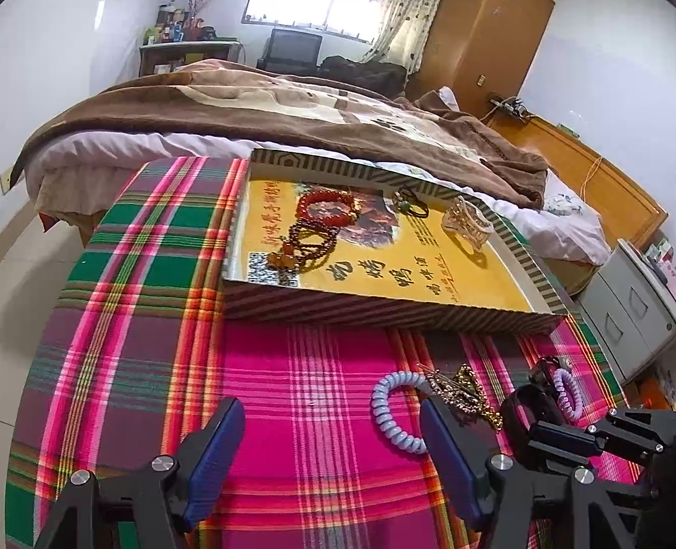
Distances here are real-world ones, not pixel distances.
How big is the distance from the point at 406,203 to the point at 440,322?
0.606 feet

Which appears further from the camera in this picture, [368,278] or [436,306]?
[368,278]

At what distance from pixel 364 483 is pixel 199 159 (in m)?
0.394

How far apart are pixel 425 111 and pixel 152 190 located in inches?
71.42

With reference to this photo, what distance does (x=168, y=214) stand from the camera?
0.255 metres

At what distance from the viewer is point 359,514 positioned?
0.117 metres

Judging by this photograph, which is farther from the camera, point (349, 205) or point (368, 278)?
point (349, 205)

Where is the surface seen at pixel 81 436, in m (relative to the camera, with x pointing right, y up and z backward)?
(-0.135, -0.078, -0.101)

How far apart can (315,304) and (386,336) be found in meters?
0.061

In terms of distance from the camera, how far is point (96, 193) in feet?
1.499

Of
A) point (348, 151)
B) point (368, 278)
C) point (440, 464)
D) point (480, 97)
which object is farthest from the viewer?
point (480, 97)

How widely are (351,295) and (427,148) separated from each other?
3.029 feet

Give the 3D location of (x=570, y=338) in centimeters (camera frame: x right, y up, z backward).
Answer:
(28.2, -6.5, -29.0)

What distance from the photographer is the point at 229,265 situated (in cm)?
20.9

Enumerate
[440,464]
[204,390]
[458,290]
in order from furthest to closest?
[458,290]
[204,390]
[440,464]

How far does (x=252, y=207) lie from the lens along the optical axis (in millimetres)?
290

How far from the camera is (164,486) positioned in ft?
0.185

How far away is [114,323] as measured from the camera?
0.159 m

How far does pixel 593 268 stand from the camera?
0.862m

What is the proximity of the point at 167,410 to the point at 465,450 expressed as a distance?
14.2 cm

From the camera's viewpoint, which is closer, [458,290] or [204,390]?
[204,390]

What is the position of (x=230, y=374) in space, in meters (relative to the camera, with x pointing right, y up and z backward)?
(-0.061, -0.055, -0.160)

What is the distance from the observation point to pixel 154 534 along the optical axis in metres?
0.039
